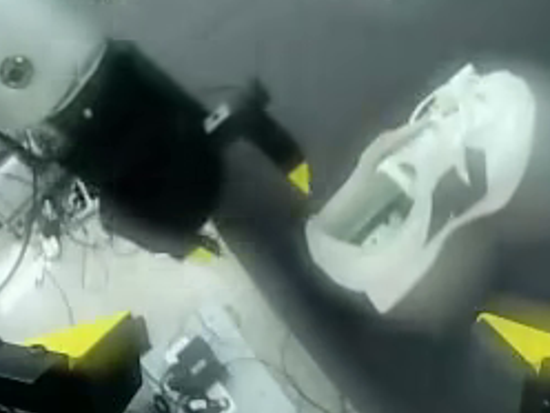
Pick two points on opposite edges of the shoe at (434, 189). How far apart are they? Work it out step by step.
Actual span: about 12.1 cm
Opposite edges: (383, 133), (467, 225)
Apparent span = sqrt((467 - 383)^2 + (225 - 133)^2) = 125 px
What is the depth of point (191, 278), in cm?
144.7
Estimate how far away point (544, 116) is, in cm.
48.2
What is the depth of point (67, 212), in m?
1.860
